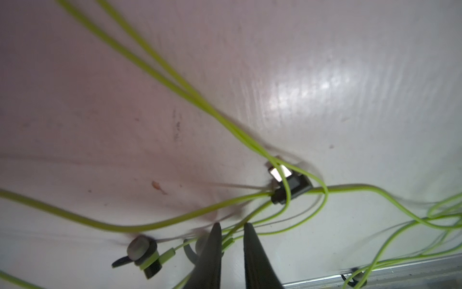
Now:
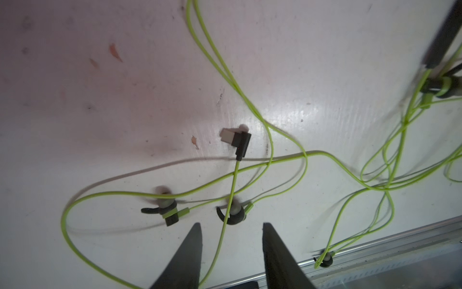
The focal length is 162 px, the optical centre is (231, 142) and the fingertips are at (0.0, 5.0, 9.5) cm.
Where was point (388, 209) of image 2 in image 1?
[457, 234]
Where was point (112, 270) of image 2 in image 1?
out of view
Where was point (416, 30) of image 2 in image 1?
out of view
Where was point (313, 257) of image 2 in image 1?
[340, 273]
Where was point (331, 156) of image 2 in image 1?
[381, 191]
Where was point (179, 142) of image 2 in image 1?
[134, 188]
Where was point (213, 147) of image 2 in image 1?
[187, 190]
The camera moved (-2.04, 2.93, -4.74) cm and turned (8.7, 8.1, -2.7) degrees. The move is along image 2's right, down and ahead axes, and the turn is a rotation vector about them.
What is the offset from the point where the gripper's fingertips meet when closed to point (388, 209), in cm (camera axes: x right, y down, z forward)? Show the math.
Same point in image 1: (457, 234)
Lens distortion: small
Corrected for the turn = (457, 234) rotated by (-8.7, -8.1, 2.7) degrees = (413, 260)
Disparity in y = 260 - 209 = 51 px
Pixels from centre = 260 - 142 = 118 px
Depth = (focal length * move down - pixels from centre * move ahead) / disparity = (162 * 2.93 - 118 * (-4.74)) / 51 = (474.66 - (-559.32)) / 51 = 1033.98 / 51 = 20.3 cm
Right of the camera ≈ 19.7 cm
Down from the camera ≈ 7.9 cm
Offset = (right, down, depth) - fingertips = (19.7, 7.9, 20.3) - (0.0, 5.0, 9.5) = (19.7, 2.9, 10.8) cm
Between the fingers? no
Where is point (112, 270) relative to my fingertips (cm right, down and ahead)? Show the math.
Same point in image 1: out of view, so can't triangulate
Depth by eye ≈ 17.7 cm
Right of the camera ≈ -13.1 cm
Down from the camera ≈ 13.2 cm
Offset = (right, down, depth) - fingertips = (-13.1, 13.2, 17.7) - (0.0, 5.0, 9.5) = (-13.1, 8.2, 8.2) cm
Between the fingers? no
